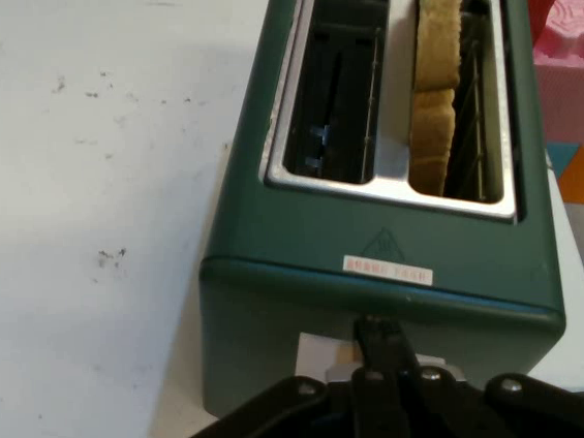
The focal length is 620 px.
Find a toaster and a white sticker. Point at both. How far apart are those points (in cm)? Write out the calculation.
Toaster: at (324, 240), depth ~ 22.1 cm
White sticker: at (372, 268), depth ~ 21.5 cm
Difference across the image ~ 1.9 cm
Depth difference = 22.1 - 21.5 = 0.6 cm
Total distance = sqrt(difference across the image**2 + depth difference**2) = sqrt(1.9**2 + 0.6**2) = 2.0 cm
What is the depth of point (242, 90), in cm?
49.8
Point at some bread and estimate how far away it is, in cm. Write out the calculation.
Position in the image: (438, 28)
Edge pixels: (416, 45), (459, 46)
Size in the image = sqrt((459 - 416)**2 + (46 - 45)**2) = 43 px
Real size ~ 1.4 cm
Distance from the camera = focal length * real size / size in the image = 620 * 1.4 / 43 = 20.2 cm
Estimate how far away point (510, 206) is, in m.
0.235
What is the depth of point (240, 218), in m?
0.225
